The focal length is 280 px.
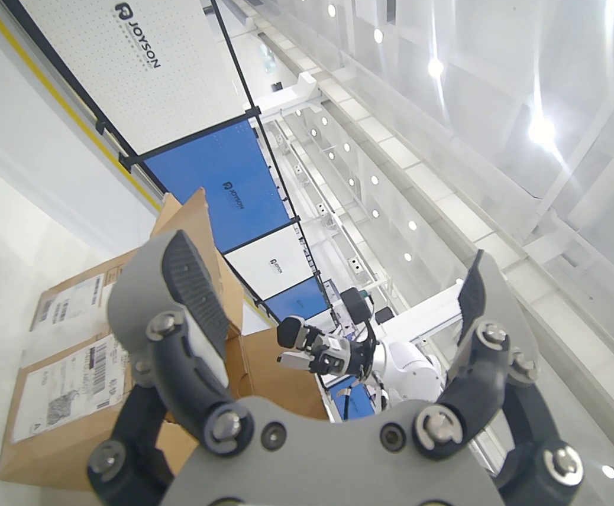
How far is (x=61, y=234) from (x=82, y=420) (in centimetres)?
38.3

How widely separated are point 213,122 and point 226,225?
1.249m

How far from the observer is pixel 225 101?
2276mm

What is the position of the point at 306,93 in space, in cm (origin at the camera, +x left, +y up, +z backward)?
(3.4, 417.6, -714.2)

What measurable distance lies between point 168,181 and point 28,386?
105.88 inches

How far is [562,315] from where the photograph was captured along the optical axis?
3.926 m

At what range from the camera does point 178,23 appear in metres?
1.790

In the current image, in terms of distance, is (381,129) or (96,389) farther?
(381,129)

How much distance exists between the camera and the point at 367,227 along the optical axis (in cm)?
761.9

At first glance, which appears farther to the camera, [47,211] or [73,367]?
[47,211]

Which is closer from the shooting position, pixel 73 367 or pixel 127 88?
pixel 73 367

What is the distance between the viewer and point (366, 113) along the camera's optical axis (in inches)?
264.43

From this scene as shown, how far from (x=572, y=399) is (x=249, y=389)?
235.85 inches

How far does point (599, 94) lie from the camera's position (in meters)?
2.671

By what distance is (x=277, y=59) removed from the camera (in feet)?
25.785

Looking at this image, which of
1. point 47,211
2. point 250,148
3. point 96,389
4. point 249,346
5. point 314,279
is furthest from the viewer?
point 314,279

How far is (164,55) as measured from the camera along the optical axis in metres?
1.905

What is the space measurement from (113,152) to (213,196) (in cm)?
91.9

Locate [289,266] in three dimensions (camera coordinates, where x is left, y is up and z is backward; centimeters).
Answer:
(25.5, -20.1, -439.5)

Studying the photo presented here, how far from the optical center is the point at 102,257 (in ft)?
1.873

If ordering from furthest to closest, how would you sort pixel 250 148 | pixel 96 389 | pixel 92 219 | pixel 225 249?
1. pixel 225 249
2. pixel 250 148
3. pixel 92 219
4. pixel 96 389

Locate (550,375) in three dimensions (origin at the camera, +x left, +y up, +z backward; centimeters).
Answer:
(-404.9, -207.3, -429.0)

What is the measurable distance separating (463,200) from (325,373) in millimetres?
5756
